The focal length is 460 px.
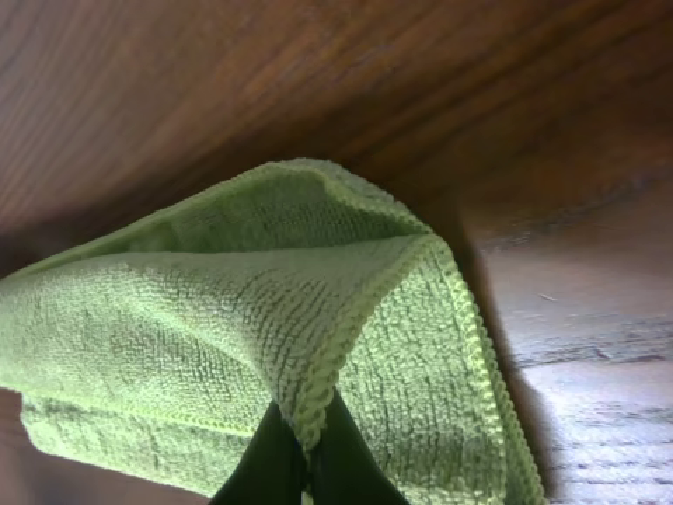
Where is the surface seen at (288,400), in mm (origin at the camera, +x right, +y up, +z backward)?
(-8, -25, -77)

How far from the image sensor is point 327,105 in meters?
0.122

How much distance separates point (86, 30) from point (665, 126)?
182mm

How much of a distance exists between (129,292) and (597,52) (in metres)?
0.145

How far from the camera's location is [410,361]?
12.4 cm

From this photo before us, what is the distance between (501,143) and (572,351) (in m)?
0.051

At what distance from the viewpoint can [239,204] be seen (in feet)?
0.459

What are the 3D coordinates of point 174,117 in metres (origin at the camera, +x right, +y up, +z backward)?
(-0.056, 0.047, -0.153)

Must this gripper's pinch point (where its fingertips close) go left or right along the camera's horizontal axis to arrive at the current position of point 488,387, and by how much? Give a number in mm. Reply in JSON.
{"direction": "right", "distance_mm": 45}

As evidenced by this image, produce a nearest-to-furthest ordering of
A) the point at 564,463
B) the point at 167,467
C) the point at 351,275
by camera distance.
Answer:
the point at 351,275
the point at 564,463
the point at 167,467

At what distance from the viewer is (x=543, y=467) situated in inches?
4.85

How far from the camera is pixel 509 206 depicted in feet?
0.351

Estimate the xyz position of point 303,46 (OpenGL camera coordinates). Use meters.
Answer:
(-0.009, 0.055, -0.120)

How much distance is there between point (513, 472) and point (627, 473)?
0.082 feet

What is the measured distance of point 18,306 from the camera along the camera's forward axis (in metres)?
0.195

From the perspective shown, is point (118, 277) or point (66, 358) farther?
point (66, 358)

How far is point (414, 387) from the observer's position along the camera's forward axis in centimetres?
12.5

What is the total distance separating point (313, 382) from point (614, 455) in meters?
0.082

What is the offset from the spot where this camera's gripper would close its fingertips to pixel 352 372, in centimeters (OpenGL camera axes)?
(1.2, 0.0, -3.8)

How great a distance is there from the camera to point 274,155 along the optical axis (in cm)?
13.6

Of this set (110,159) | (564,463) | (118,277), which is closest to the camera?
(564,463)

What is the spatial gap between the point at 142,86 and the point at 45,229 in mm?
119

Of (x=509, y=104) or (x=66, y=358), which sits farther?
(x=66, y=358)

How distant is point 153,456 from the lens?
210mm

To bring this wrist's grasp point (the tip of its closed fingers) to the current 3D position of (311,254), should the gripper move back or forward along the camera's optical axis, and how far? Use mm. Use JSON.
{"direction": "forward", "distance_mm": 27}

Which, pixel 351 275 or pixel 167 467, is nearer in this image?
pixel 351 275

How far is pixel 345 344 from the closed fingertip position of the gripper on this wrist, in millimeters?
21
